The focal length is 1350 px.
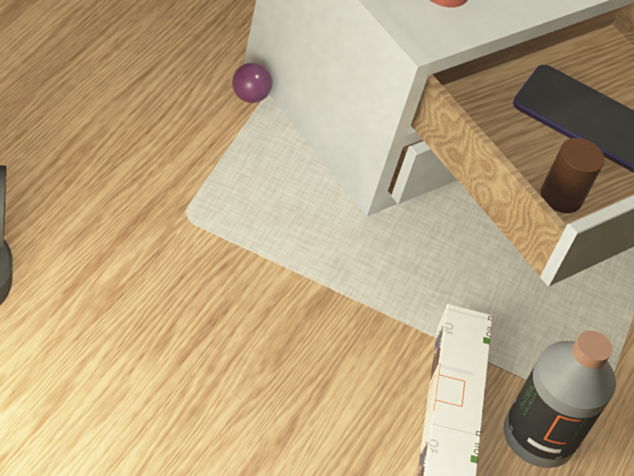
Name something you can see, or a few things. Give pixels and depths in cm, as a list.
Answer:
- cylinder [572, 175]: 121.6 cm
- bottle [561, 400]: 113.9 cm
- ball [252, 82]: 140.0 cm
- phone [595, 120]: 133.0 cm

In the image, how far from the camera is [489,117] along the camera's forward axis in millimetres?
1317

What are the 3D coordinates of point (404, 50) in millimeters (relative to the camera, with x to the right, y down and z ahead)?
(78, -168, 1213)

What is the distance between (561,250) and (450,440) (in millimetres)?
189

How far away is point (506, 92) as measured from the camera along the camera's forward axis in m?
1.344

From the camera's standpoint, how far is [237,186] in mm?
1355

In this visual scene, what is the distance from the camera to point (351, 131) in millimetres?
1332

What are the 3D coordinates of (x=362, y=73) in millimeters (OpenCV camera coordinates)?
(43, -156, 1280)

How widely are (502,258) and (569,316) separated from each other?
0.293ft

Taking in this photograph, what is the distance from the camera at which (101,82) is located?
141.1 cm

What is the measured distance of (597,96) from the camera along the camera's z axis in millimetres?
1353

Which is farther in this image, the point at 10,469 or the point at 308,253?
the point at 308,253

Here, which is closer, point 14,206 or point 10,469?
point 10,469

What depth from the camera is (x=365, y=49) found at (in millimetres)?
1263

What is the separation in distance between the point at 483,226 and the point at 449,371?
8.75 inches

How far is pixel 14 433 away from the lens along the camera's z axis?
1.135m

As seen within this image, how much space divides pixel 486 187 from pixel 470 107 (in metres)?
0.125
